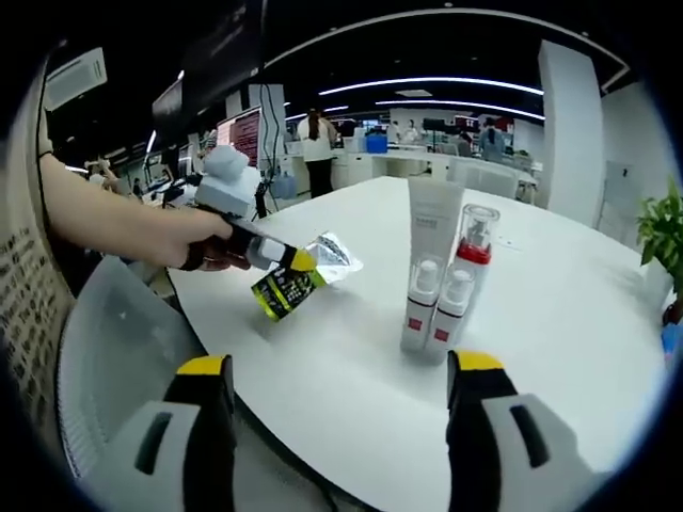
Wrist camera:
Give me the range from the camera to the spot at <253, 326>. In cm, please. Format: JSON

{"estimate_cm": 29.6}

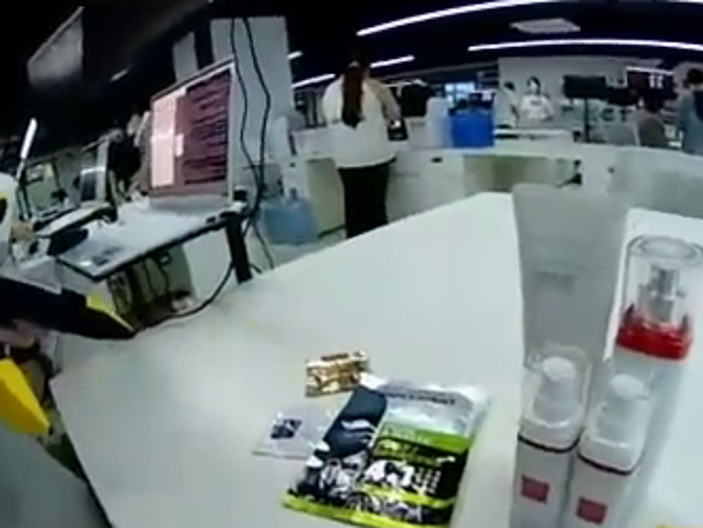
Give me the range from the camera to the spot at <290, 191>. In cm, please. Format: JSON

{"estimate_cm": 398.5}

